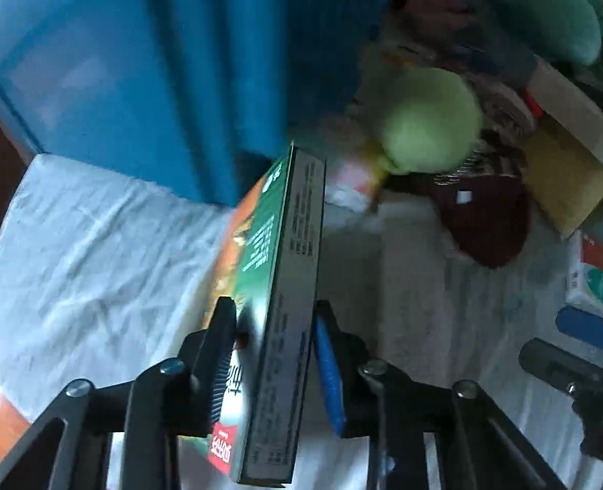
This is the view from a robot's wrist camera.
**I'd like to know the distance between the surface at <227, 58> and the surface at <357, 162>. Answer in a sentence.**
Measured in 3D, the distance from the surface at <227, 58> to the surface at <357, 162> is 10.2 centimeters.

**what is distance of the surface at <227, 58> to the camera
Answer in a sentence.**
The depth of the surface at <227, 58> is 10.6 centimeters.

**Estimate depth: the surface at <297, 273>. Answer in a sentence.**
From where the picture was taken, the surface at <297, 273> is about 11.2 centimeters away.

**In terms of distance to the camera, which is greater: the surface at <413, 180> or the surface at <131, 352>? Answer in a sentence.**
Of the surface at <413, 180> and the surface at <131, 352>, the one with the larger depth is the surface at <413, 180>.

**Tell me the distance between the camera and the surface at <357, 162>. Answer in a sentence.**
The estimated depth of the surface at <357, 162> from the camera is 18.3 centimeters.

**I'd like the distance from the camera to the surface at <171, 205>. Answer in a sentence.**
Looking through the camera, the surface at <171, 205> is about 20.2 centimeters away.

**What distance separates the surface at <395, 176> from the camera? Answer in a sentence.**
In this image, the depth of the surface at <395, 176> is roughly 20.8 centimeters.

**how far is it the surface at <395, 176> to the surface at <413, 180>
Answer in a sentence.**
The 3D distance between the surface at <395, 176> and the surface at <413, 180> comes to 1.3 centimeters.

